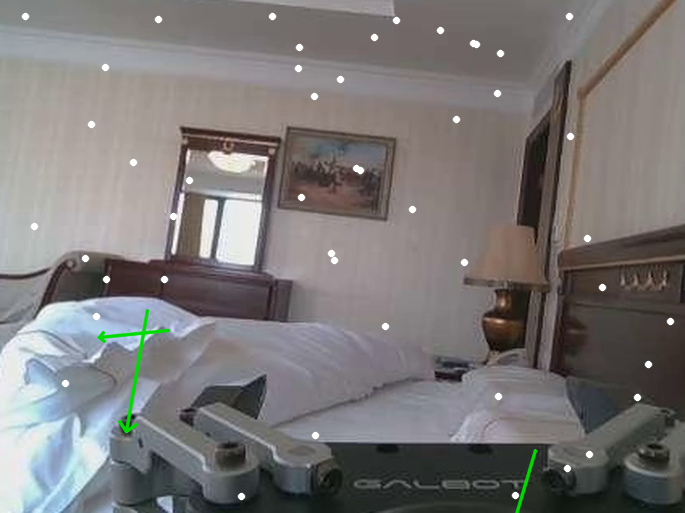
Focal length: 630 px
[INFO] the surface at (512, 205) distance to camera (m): 4.40
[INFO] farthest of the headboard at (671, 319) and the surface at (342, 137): surface at (342, 137)
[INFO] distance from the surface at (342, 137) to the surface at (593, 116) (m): 2.19
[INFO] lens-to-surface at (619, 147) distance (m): 2.24
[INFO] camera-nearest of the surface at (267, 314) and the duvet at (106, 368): duvet at (106, 368)
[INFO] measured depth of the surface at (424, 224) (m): 4.46
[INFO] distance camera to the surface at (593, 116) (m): 2.65
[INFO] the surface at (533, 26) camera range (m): 3.45
